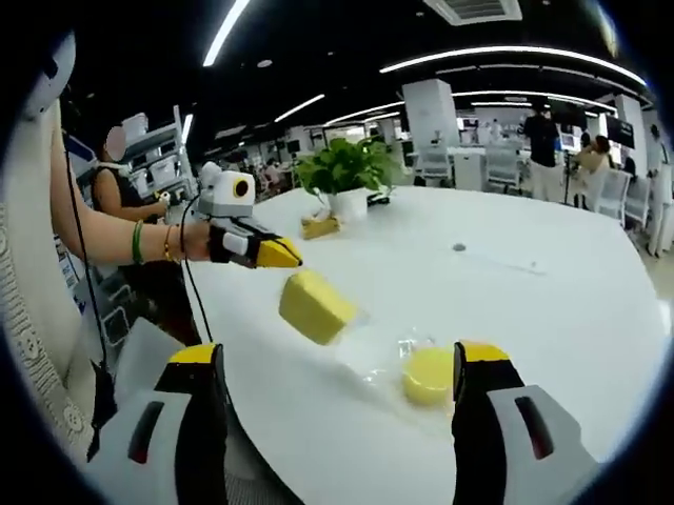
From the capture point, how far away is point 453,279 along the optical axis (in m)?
0.425

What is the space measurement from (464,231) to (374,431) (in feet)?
1.924

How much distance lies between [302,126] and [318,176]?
5.390 m

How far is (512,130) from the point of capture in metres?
3.720

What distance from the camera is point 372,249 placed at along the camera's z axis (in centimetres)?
62.7

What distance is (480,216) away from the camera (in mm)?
665

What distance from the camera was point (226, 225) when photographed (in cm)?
26.2

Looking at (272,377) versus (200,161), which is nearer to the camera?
(272,377)

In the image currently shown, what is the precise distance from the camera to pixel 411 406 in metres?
0.221

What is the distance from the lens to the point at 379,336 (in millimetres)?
348

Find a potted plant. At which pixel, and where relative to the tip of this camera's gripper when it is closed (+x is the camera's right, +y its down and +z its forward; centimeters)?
(348,174), offset (2.3, -31.7, 61.6)

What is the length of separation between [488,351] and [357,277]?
0.447m

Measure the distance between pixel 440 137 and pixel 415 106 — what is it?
0.996 meters

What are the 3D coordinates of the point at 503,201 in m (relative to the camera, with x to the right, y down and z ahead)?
(0.707, -0.204, 0.739)

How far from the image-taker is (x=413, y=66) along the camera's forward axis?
341.6 cm

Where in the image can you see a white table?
(548, 316)

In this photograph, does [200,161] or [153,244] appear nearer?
[153,244]

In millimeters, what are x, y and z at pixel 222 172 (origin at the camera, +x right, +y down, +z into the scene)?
(-160, -107, 265)
